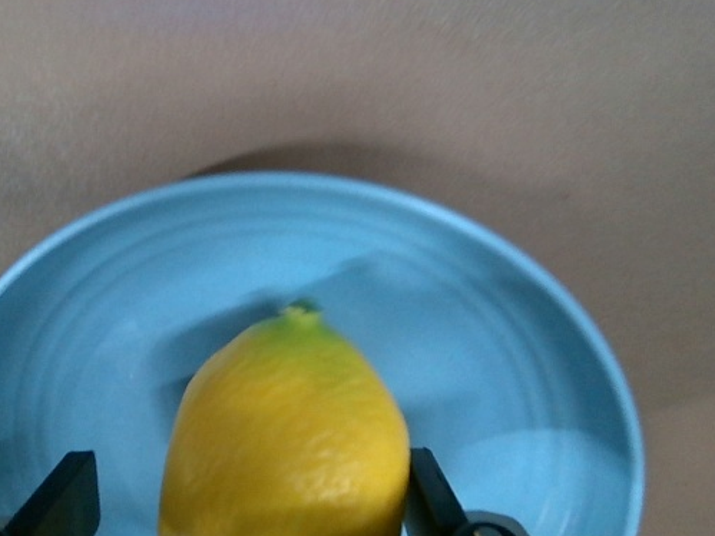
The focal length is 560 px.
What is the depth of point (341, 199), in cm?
13.6
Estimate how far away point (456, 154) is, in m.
0.14
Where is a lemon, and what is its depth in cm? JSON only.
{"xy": [281, 499], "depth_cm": 11.4}
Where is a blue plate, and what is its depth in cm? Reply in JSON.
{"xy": [78, 353], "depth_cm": 15.7}
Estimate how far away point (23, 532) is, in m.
0.11
